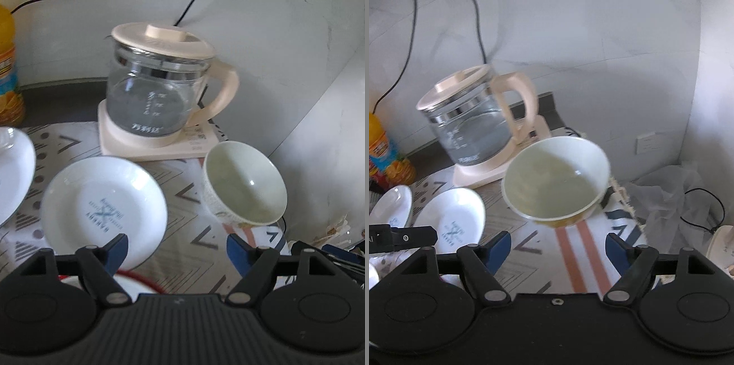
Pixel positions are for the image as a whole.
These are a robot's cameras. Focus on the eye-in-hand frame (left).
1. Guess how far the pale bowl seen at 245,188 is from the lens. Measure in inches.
~15.5 inches
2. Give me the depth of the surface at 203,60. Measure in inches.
~9.7 inches
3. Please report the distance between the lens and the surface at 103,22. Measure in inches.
~11.4 inches
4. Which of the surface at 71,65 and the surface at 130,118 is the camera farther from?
the surface at 71,65
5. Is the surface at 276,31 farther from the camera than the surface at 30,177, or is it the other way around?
the surface at 276,31
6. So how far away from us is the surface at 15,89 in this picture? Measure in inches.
~10.3 inches
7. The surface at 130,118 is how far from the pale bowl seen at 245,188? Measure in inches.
~9.7 inches
